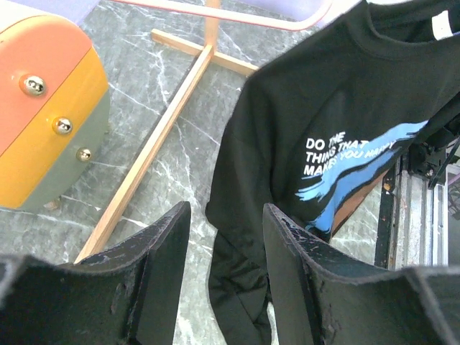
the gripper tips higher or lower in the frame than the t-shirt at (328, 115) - lower
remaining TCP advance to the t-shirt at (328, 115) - 15.5 centimetres
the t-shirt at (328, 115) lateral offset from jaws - 10.0 centimetres right
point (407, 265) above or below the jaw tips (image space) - below
